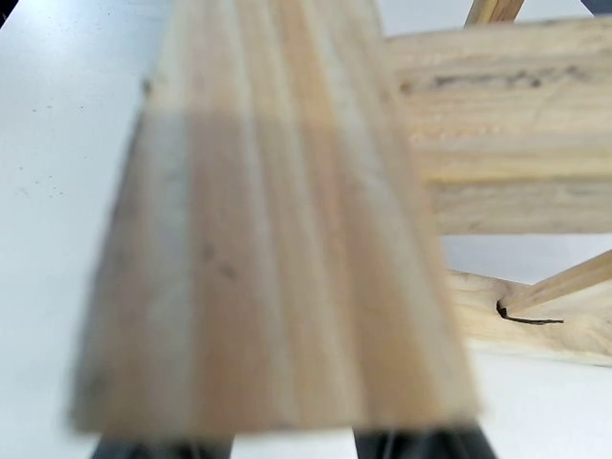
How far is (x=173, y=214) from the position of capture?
0.218 feet

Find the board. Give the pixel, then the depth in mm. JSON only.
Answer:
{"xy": [278, 219], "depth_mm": 55}

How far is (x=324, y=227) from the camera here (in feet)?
0.18

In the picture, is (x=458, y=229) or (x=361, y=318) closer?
(x=361, y=318)

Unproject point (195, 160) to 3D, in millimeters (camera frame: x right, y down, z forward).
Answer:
(-26, -21, 69)

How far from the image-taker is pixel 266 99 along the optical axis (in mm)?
76

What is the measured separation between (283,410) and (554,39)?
0.417 feet

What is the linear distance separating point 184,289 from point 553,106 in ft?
0.38

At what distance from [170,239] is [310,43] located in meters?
0.07

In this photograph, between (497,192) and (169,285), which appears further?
(497,192)

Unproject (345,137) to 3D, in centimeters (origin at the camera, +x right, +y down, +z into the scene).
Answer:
(1.1, -3.0, 7.8)

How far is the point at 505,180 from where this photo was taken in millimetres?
83

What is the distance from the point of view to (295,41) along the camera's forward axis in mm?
85

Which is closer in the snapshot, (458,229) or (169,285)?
(169,285)

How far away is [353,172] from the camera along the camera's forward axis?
0.239 feet

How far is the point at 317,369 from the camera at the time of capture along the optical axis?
0.169ft

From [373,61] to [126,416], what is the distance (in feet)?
0.36

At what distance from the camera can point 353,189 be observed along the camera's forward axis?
0.226ft
